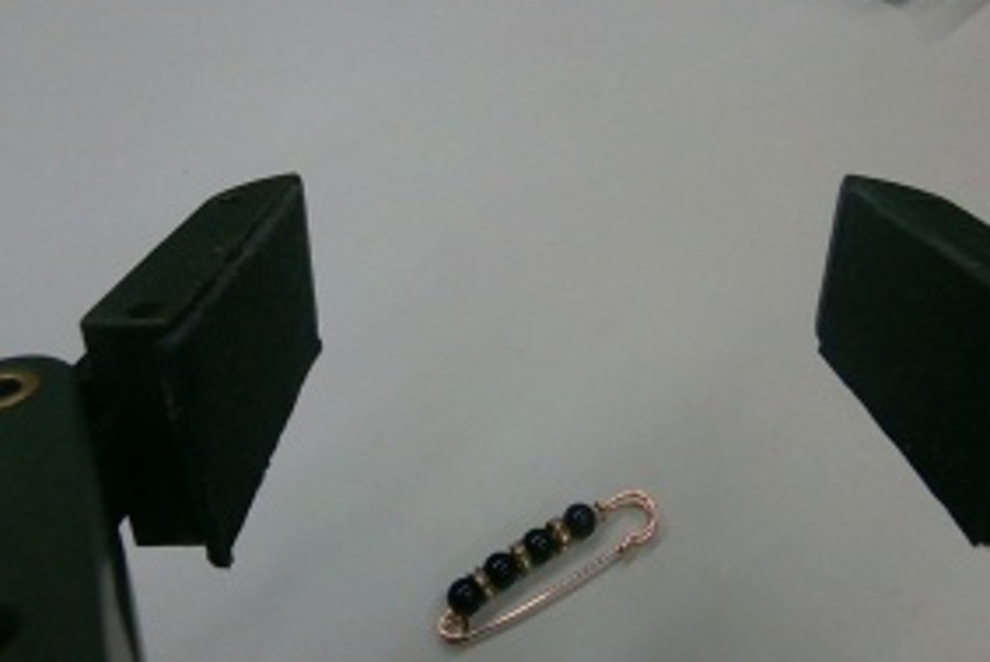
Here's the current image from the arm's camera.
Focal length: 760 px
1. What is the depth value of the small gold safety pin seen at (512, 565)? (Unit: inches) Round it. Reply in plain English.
Relative to the camera, the small gold safety pin seen at (512, 565) sits at a depth of 7in.
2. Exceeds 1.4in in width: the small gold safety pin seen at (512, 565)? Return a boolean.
False
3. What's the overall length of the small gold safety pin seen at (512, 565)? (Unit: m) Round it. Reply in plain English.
In real life, the small gold safety pin seen at (512, 565) is about 0.06m long.
